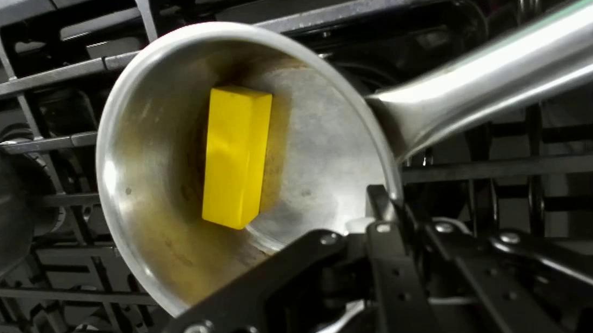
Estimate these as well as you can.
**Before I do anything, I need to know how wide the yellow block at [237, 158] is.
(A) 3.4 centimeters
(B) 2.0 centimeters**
(A) 3.4 centimeters

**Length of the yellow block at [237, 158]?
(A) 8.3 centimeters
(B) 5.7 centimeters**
(A) 8.3 centimeters

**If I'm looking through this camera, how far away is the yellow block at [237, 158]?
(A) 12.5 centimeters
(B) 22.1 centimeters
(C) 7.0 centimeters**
(B) 22.1 centimeters

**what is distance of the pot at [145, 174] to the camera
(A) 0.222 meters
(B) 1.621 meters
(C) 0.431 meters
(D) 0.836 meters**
(A) 0.222 meters

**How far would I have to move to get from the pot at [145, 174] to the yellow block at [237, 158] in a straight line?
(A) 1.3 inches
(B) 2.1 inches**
(B) 2.1 inches

